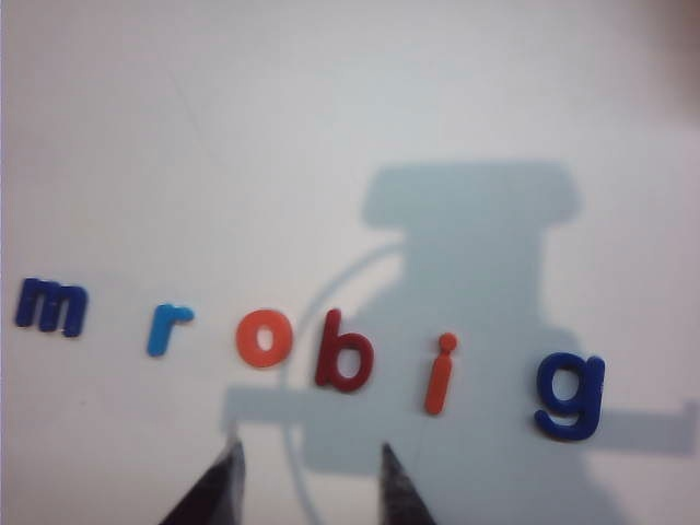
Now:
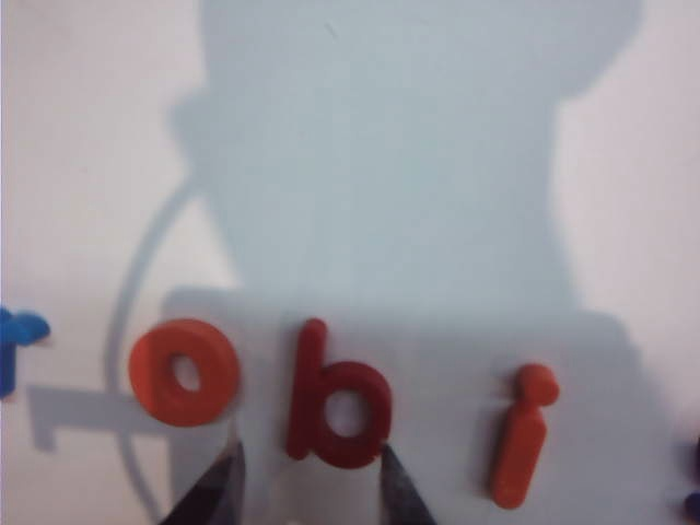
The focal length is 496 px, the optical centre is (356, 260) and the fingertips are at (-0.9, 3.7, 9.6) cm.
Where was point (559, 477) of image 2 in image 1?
[462, 399]
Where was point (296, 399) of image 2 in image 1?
[322, 352]
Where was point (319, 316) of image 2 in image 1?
[338, 307]
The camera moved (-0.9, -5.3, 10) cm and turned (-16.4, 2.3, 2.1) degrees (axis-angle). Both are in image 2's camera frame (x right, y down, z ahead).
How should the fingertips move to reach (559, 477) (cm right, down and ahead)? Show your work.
Match in image 1: (462, 399)
Lens distortion: small
Corrected for the turn = (462, 399) rotated by (16.4, -2.3, -2.1) degrees = (440, 250)
Disparity in y = 250 − 477 = -227 px
Pixels from centre = 250 − 260 = -10 px
Depth = (focal length × move down − pixels from centre × move ahead) ÷ disparity = (496 × (-5.3) − (-10) × 10) ÷ (-227) = (-2628.8 − (-100)) ÷ (-227) = -2528.8 ÷ (-227) = 11.1 cm
Right of the camera = (x − centre x) × depth ÷ focal length = (559 − 356) × 11.1 ÷ 496 = 4.5 cm
Down from the camera = (y − centre y) × depth ÷ focal length = (477 − 260) × 11.1 ÷ 496 = 4.9 cm
From the fingertips = (right, down, depth) − fingertips = (4.5, 4.9, 11.1) − (-0.9, 3.7, 9.6) = (5.4, 1.2, 1.5) cm
Between the fingers? no
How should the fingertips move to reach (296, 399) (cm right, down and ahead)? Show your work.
Match in image 1: (322, 352)
Lens distortion: small
Corrected for the turn = (322, 352) rotated by (16.4, -2.3, -2.1) degrees = (303, 210)
Disparity in y = 210 − 399 = -189 px
Pixels from centre = 210 − 260 = -50 px
Depth = (focal length × move down − pixels from centre × move ahead) ÷ disparity = (496 × (-5.3) − (-50) × 10) ÷ (-189) = (-2628.8 − (-500)) ÷ (-189) = -2128.8 ÷ (-189) = 11.3 cm
Right of the camera = (x − centre x) × depth ÷ focal length = (296 − 356) × 11.3 ÷ 496 = -1.4 cm
Down from the camera = (y − centre y) × depth ÷ focal length = (399 − 260) × 11.3 ÷ 496 = 3.2 cm
From the fingertips = (right, down, depth) − fingertips = (-1.4, 3.2, 11.3) − (-0.9, 3.7, 9.6) = (-0.5, -0.5, 1.7) cm
Between the fingers? no
